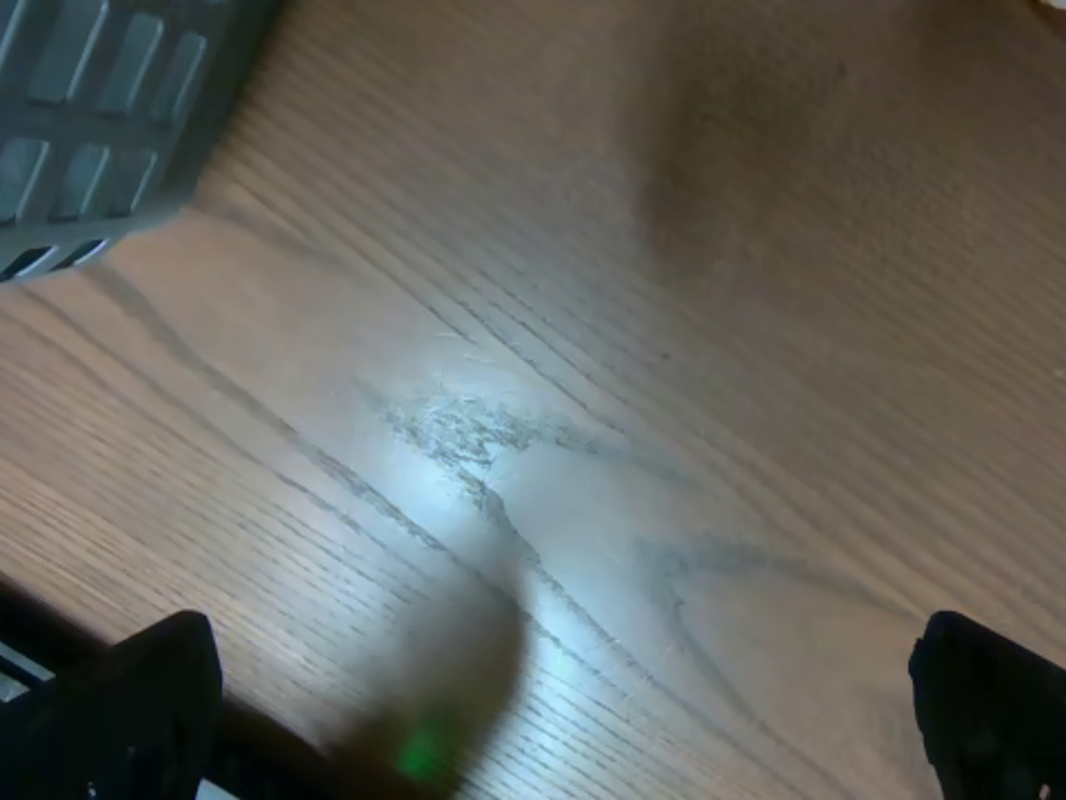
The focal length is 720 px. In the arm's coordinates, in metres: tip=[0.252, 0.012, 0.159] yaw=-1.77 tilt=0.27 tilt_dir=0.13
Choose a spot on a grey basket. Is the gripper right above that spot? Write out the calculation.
Grey basket: pixel (36, 110)
Going straight down, the gripper lands at: (598, 403)
Error right in the image ≈ -0.123 m
Error up in the image ≈ 0.082 m
Image right, in the arm's axes = (cos(yaw), sin(yaw)) = (cos(-1.77), sin(-1.77)) = (-0.198, -0.980)
Image up, in the arm's axes = (-sin(yaw), cos(yaw)) = (0.980, -0.198)
Move = error right × image right + error up × image up = -0.123 × (-0.198, -0.980) + 0.082 × (0.980, -0.198) = (0.105, 0.104) m
Goal = tip + move = (0.252, 0.012) + (0.105, 0.104) = (0.357, 0.116) m
Distance to move = √(0.105² + 0.104²) = 0.148 m
Lined up (within 0.02 m)? 0.148 ≥ 0.02, so no
